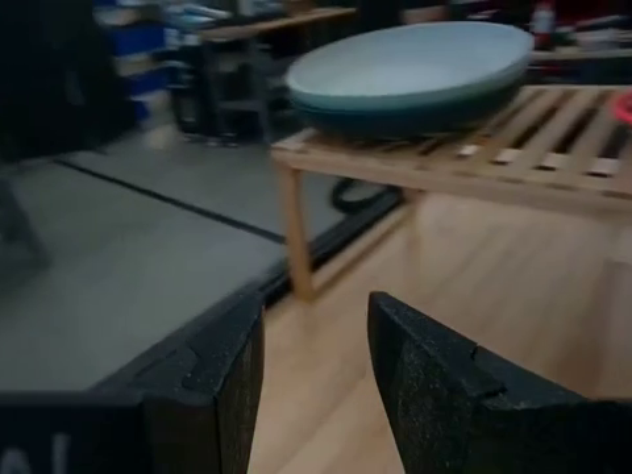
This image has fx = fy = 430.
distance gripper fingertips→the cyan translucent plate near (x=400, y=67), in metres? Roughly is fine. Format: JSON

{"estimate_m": 0.29}

